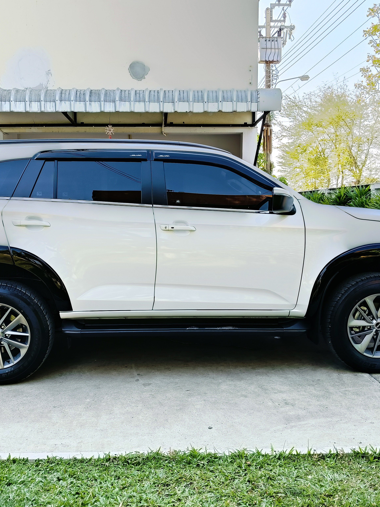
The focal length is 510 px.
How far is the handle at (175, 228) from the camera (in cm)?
367.2
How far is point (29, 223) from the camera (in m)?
3.597
